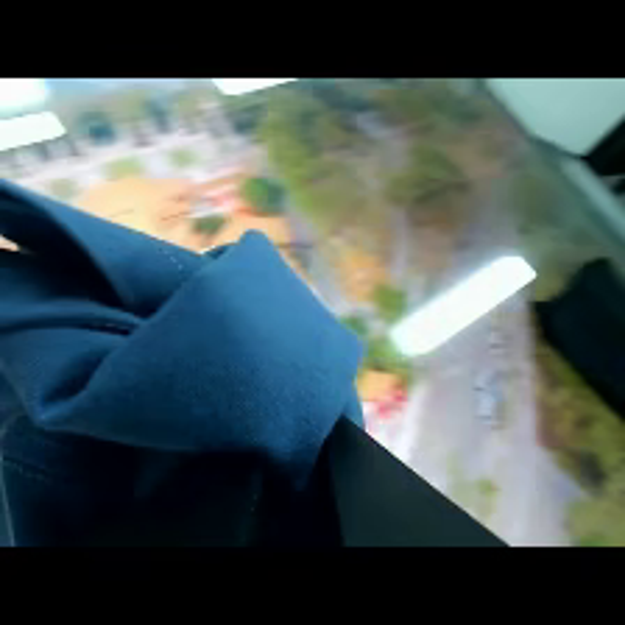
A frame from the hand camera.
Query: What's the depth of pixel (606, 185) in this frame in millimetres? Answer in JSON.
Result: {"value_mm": 1095}
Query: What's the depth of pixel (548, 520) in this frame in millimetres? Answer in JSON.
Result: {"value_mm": 719}
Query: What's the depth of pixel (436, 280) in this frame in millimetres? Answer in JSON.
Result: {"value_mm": 834}
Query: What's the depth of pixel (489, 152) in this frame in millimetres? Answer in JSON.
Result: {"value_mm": 1013}
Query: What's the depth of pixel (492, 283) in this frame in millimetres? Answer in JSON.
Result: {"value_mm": 869}
